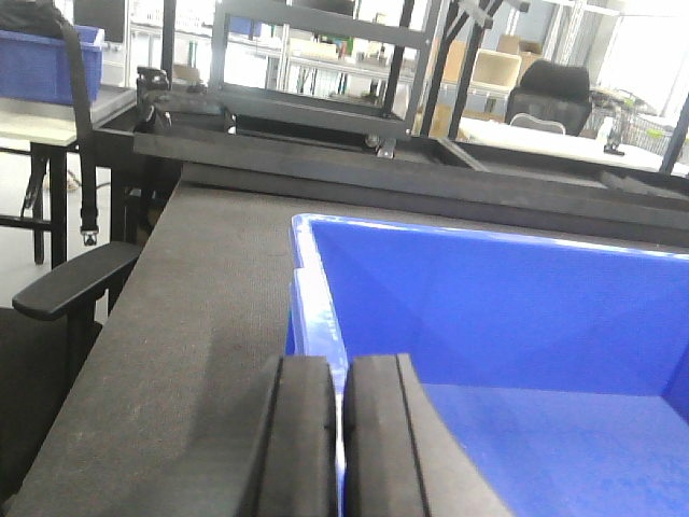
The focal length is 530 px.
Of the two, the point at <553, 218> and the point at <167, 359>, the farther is the point at <553, 218>.
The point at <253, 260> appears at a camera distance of 77.1cm.
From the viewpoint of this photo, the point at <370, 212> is 102.6cm away.
